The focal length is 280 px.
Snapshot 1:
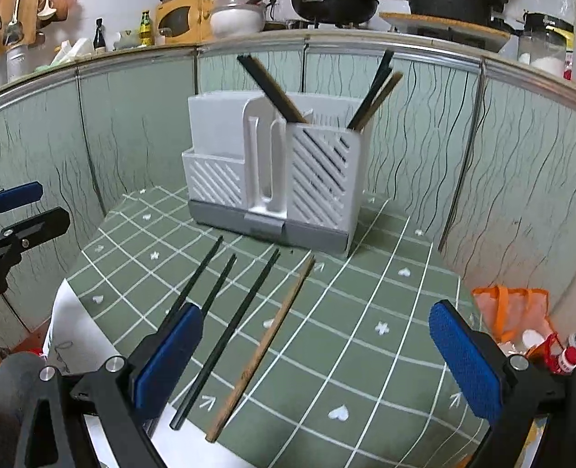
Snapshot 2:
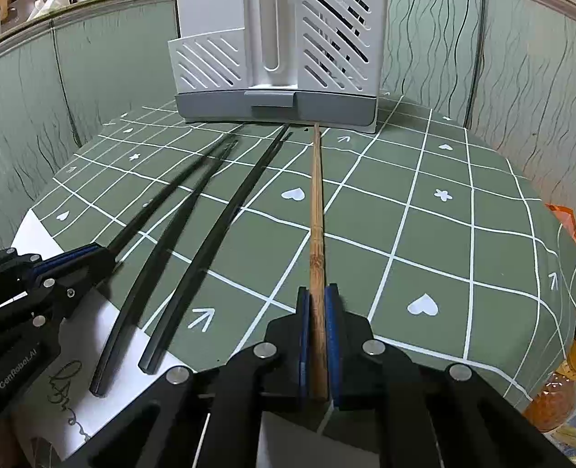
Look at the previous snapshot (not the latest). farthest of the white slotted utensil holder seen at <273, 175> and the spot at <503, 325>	The spot at <503, 325>
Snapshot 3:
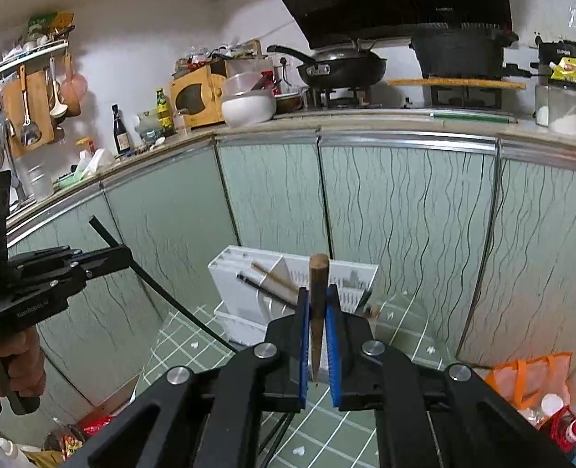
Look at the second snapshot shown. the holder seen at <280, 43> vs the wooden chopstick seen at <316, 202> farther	The holder
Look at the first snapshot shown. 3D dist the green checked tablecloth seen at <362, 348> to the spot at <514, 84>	23.5 inches
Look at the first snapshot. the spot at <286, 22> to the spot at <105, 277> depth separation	24.6 inches
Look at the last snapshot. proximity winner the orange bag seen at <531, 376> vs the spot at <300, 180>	The orange bag seen at <531, 376>
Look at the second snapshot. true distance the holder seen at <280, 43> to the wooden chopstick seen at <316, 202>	6.9 inches
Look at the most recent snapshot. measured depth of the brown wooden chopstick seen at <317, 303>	4.4 inches
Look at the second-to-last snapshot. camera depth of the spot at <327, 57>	8.9 inches
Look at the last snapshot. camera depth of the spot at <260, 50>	51.5 inches
